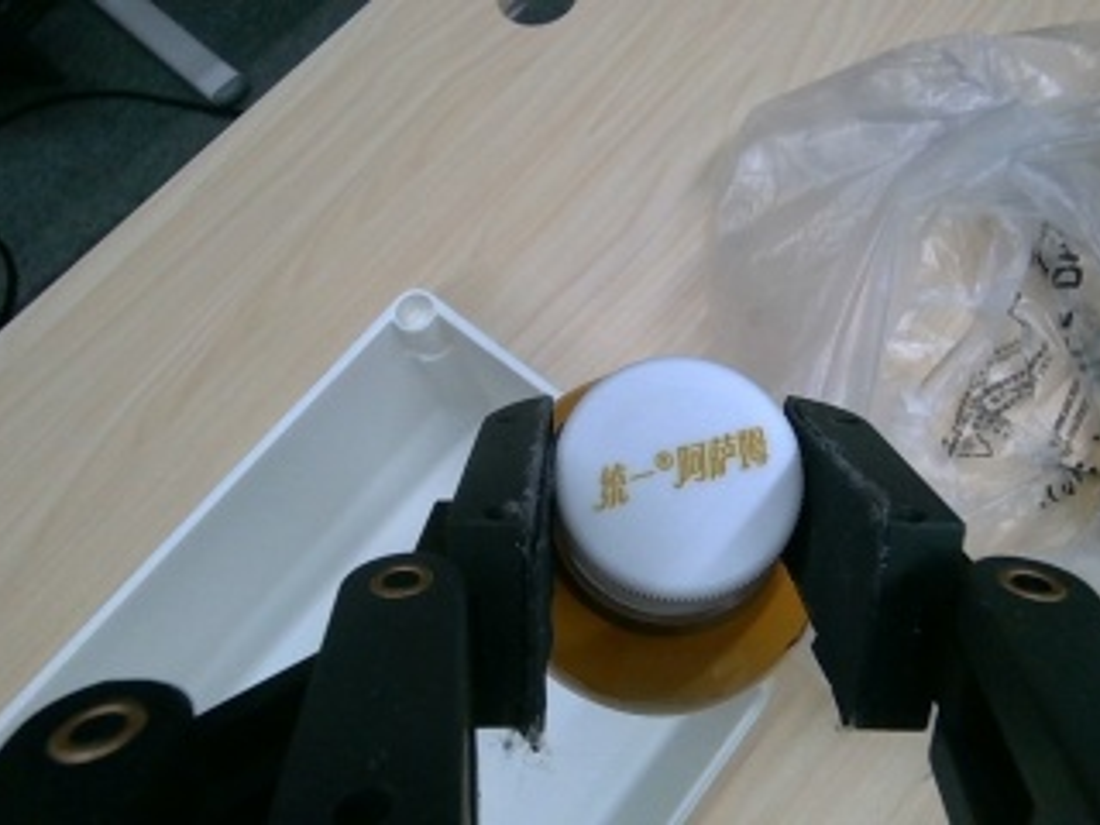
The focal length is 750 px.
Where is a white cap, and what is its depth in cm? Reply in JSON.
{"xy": [678, 462], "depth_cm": 9.2}
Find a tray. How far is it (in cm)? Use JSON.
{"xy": [211, 617], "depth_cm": 31.7}
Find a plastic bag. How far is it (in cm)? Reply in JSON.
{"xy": [1002, 273], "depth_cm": 36.1}
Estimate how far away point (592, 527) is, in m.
0.09
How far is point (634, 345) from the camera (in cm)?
37.7
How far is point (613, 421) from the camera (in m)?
0.09
